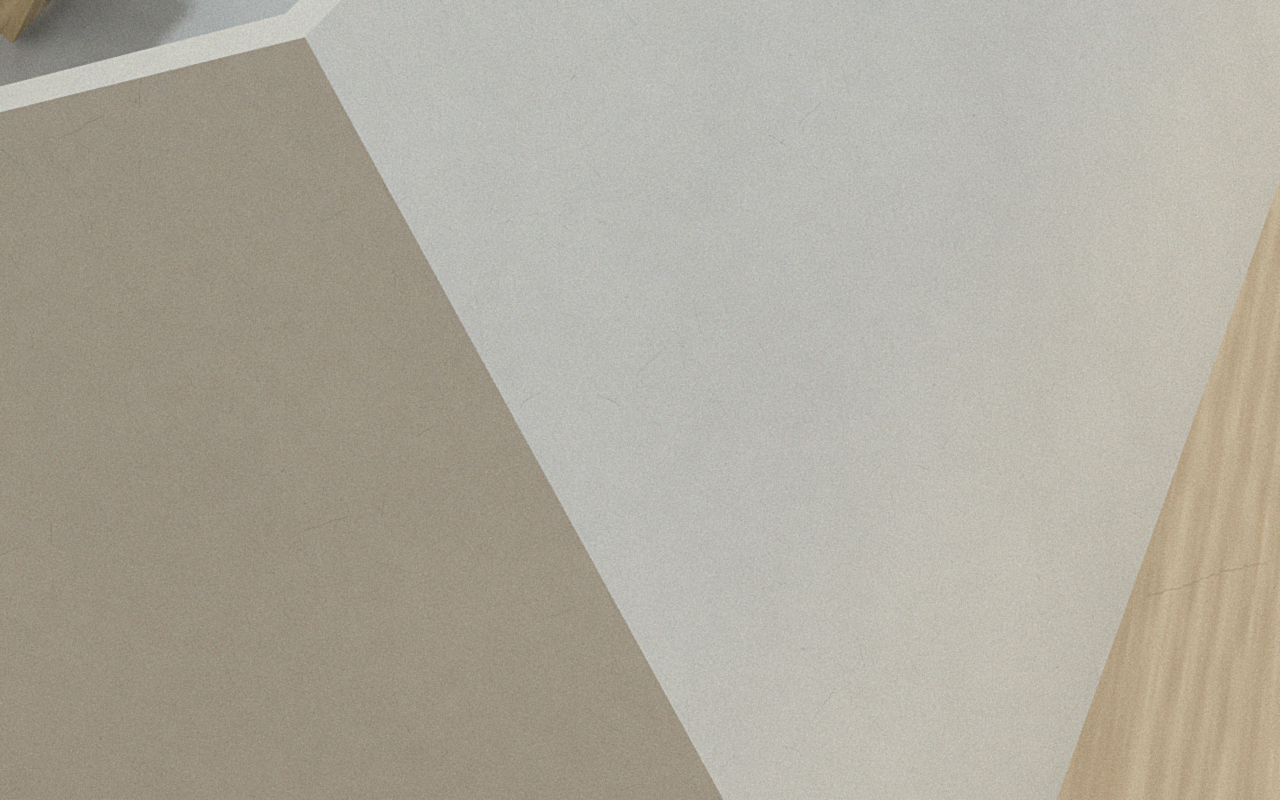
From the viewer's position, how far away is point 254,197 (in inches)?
9.31

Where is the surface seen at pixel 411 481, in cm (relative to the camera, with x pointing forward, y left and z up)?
(25.5, 2.5, -0.9)

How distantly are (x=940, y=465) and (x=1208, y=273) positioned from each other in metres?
0.12

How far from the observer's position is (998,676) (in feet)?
1.09

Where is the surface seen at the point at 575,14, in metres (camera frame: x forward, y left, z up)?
(0.259, 0.007, 0.043)

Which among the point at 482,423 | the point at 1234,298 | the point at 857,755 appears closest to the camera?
the point at 482,423

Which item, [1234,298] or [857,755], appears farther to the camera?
[1234,298]

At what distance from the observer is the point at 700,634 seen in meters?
0.27

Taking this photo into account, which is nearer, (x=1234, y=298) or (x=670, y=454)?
(x=670, y=454)

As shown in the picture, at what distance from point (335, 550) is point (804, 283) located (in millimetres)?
71

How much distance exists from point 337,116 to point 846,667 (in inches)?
4.29

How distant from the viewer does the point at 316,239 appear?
23.7cm

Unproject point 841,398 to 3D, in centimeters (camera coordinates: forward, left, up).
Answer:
(30.1, -2.6, 0.0)

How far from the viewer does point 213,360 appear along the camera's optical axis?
25.5 cm

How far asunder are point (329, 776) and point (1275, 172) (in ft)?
0.82

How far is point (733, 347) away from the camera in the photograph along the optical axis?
0.28 metres

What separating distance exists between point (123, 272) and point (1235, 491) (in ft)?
0.68

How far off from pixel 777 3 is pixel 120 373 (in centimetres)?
9.7

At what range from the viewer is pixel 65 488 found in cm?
28.1

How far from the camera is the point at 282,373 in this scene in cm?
25.2

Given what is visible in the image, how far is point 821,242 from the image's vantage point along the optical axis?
301 mm

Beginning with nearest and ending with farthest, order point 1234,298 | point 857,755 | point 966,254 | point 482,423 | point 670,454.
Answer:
point 482,423 < point 670,454 < point 857,755 < point 966,254 < point 1234,298
